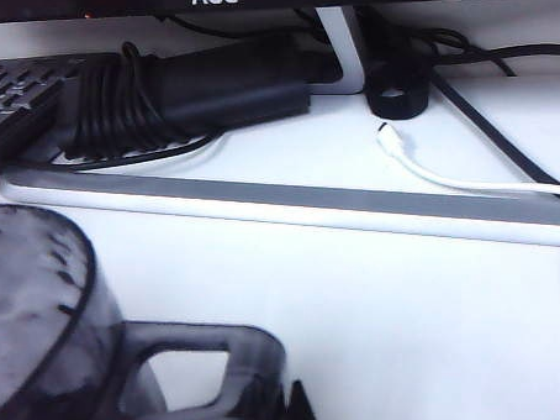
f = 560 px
Operator: How far is the surface at (x=221, y=203) from where the picture was taken? Use a full sentence.
Robot: The photo places the surface at (x=221, y=203) at a depth of 27.2 cm.
Operator: what is the distance from camera to the surface at (x=246, y=36) minus the distance to the surface at (x=91, y=323)
Use a full sentence.
Robot: Behind the surface at (x=91, y=323), at a greater camera distance, sits the surface at (x=246, y=36), by 28.2 cm.
Operator: Tell which is farther away: the surface at (x=379, y=61) or the surface at (x=255, y=276). Use a full sentence.
Robot: Out of the surface at (x=379, y=61) and the surface at (x=255, y=276), the one further from the camera is the surface at (x=379, y=61).
Operator: What's the distance from my viewpoint to the surface at (x=54, y=398)? Use a full sentence.
Robot: Looking through the camera, the surface at (x=54, y=398) is about 7.9 cm away.
Operator: What's the length of the vector from the surface at (x=255, y=276) to the surface at (x=379, y=61)? Use a full sentence.
Robot: The surface at (x=255, y=276) and the surface at (x=379, y=61) sit about 16.3 cm from each other.
